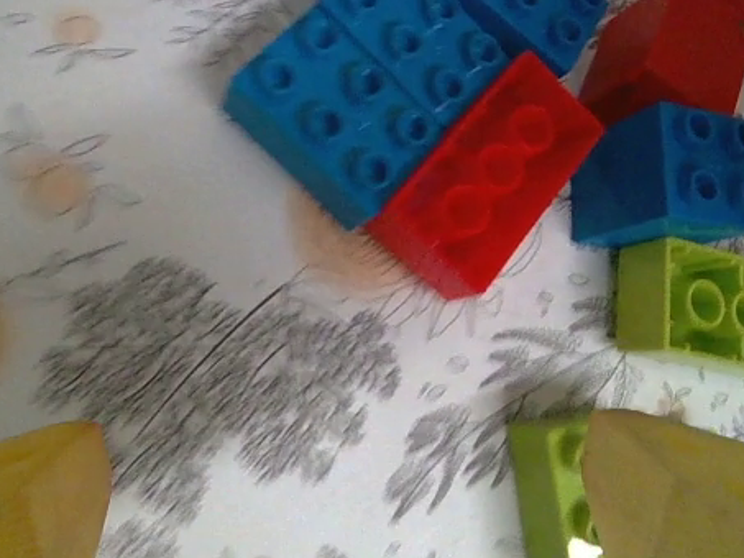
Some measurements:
Suppose the small blue brick at pixel 672,171 leans over sideways onto the upturned red brick at pixel 485,171. Which side of the small blue brick at pixel 672,171 should be propped, right or left, camera's view? -> Left
Which direction, right or left, in the image should the small blue brick at pixel 672,171 be carried to place it onto the green brick at pixel 551,511? -> Left
After mirroring the image left-to-right, which would appear higher, the upturned red brick at pixel 485,171 or the green brick at pixel 551,511? -> The upturned red brick
With y growing downward, would a filter keeping objects whose y is greater than the y of the small blue brick at pixel 672,171 keep the green brick at pixel 551,511? -> Yes
Suppose the left side of the image were blacked out. Would the upturned red brick at pixel 485,171 be hidden? -> No
